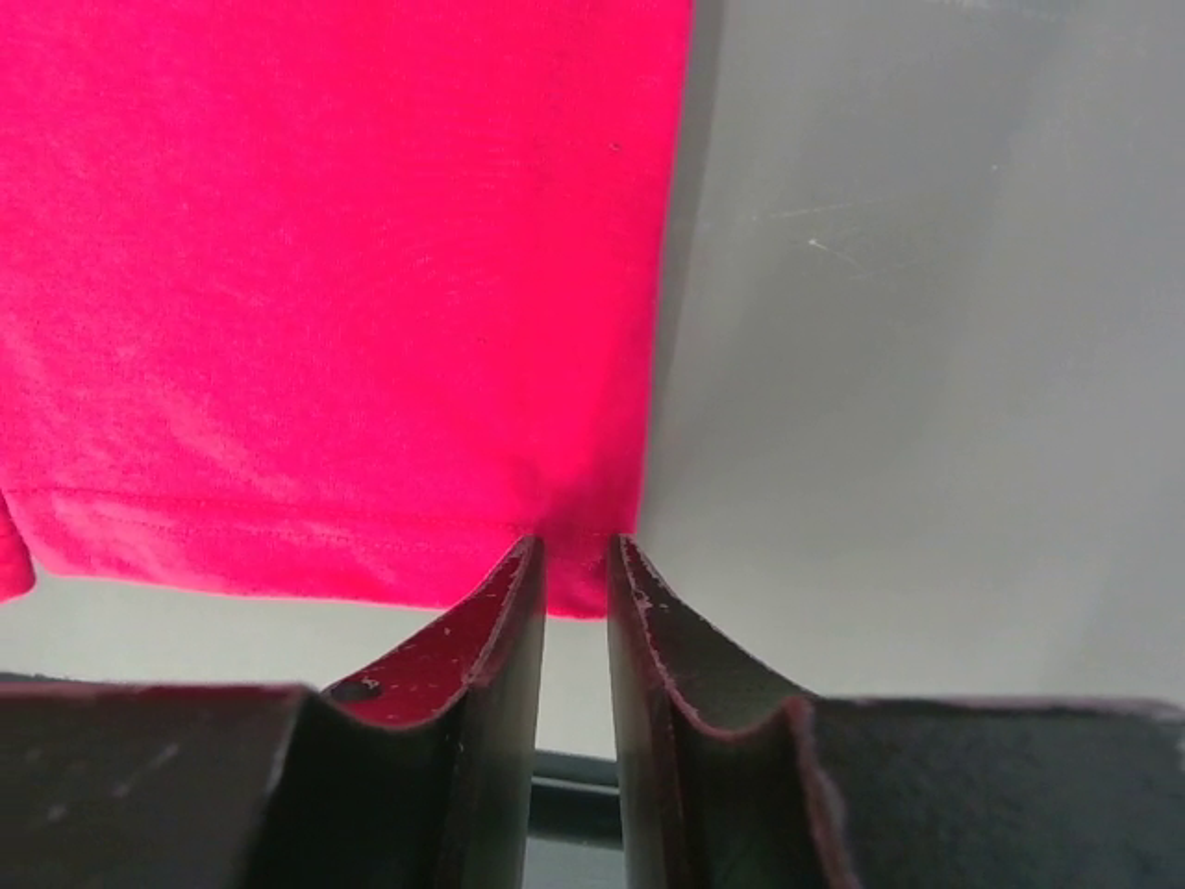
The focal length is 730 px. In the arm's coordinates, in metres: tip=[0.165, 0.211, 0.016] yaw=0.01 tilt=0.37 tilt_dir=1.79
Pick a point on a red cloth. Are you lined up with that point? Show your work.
Red cloth: at (330, 249)
Where the gripper would land: (575, 540)
Gap right in the picture ≈ -0.042 m
Gap up in the picture ≈ 0.059 m
Picture right, in the arm's axes = (cos(yaw), sin(yaw)) = (cos(0.01), sin(0.01)) = (1.000, 0.010)
Picture up, in the arm's axes = (-sin(yaw), cos(yaw)) = (-0.010, 1.000)
Move = gap right × picture right + gap up × picture up = -0.042 × (1.000, 0.010) + 0.059 × (-0.010, 1.000) = (-0.043, 0.059) m
New position = tip + move = (0.165, 0.211) + (-0.043, 0.059) = (0.122, 0.270) m
Distance to move = √((-0.043)² + 0.059²) = 0.073 m
Lined up (within 0.02 m)? 0.073 ≥ 0.02, so no
